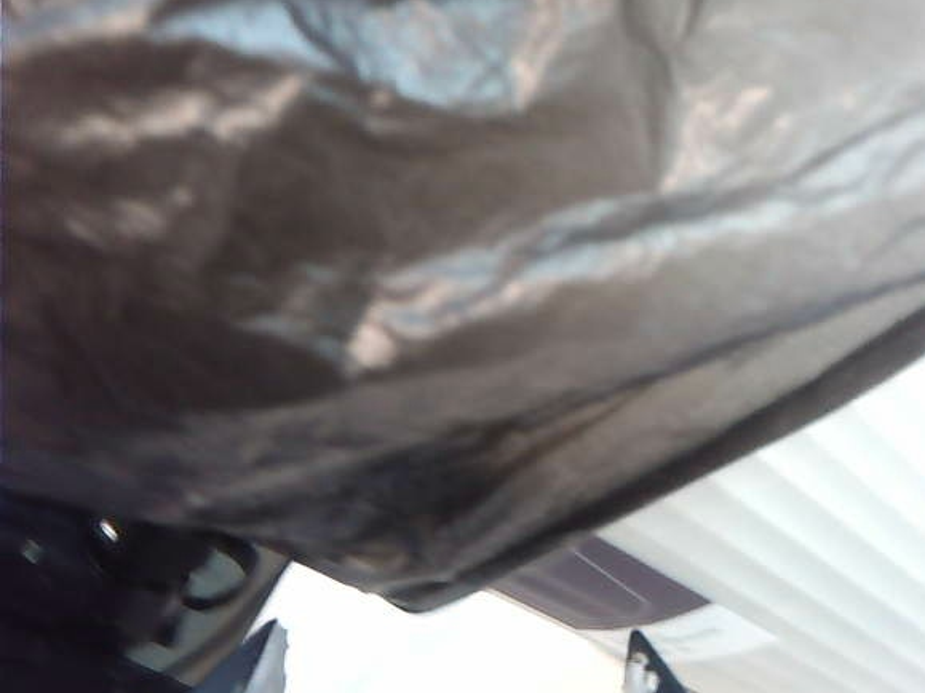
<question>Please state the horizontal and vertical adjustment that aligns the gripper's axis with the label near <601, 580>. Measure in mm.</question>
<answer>right by 25, down by 40</answer>
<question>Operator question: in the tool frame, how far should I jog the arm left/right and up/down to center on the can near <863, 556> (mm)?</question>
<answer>right by 79, down by 35</answer>
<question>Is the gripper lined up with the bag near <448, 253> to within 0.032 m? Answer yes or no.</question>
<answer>No.</answer>
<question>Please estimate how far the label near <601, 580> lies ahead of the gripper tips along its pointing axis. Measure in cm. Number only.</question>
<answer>4.3</answer>
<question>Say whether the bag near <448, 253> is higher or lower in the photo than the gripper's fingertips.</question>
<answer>Higher.</answer>
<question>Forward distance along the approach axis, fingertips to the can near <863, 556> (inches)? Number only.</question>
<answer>1.8</answer>
